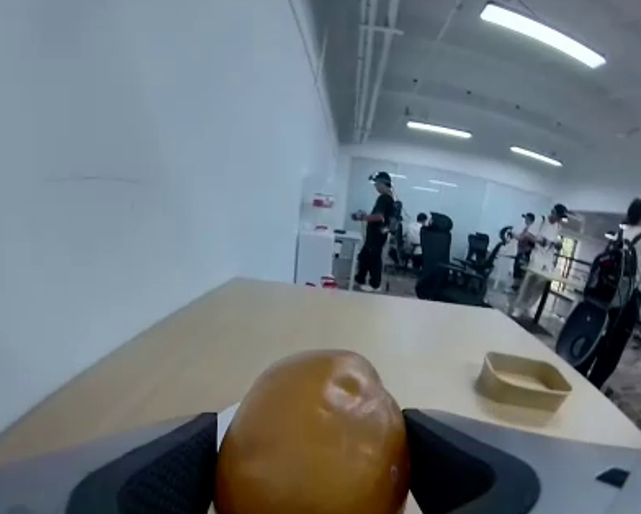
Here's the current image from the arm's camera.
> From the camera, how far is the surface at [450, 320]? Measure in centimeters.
65.3 centimeters
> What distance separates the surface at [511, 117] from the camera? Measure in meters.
3.891 meters
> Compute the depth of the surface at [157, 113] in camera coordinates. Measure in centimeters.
41.8 centimeters
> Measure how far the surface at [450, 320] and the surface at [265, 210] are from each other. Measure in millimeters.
902 millimeters
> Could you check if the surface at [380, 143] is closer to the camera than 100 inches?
No
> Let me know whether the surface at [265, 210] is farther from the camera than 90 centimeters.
Yes
